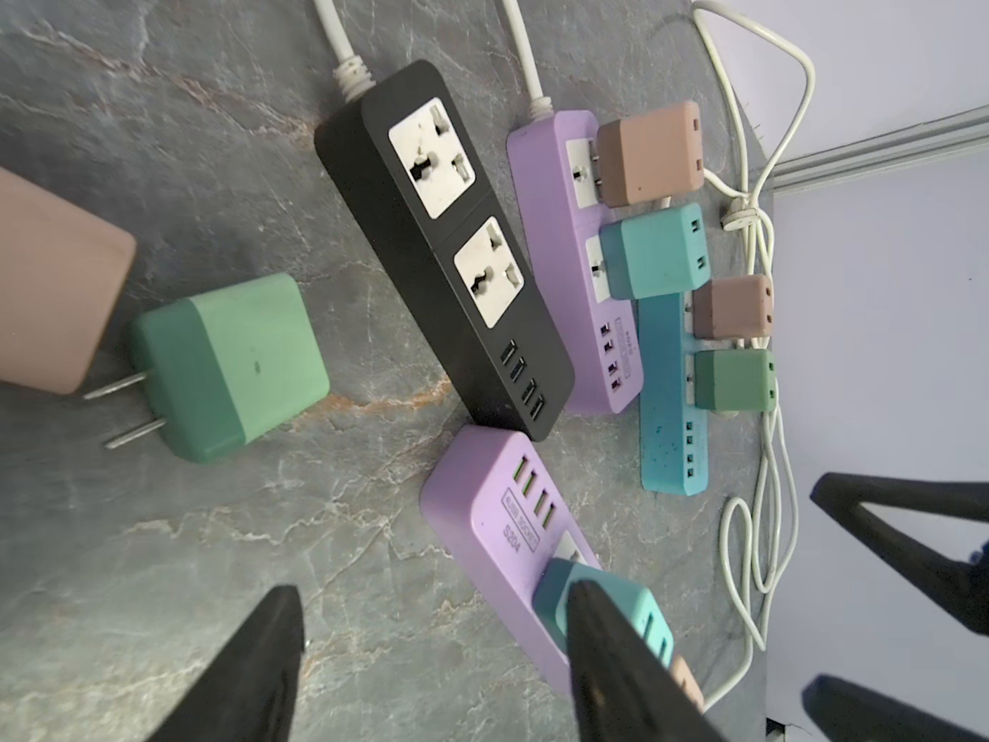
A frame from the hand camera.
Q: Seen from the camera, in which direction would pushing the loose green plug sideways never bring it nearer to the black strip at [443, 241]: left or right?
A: Left.
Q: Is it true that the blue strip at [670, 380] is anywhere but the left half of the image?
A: Yes.
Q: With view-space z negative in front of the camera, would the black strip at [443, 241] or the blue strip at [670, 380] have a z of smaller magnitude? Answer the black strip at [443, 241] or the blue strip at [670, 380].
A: The black strip.
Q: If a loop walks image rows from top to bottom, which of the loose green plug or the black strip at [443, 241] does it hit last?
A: The loose green plug.
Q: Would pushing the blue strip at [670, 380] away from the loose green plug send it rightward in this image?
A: Yes.
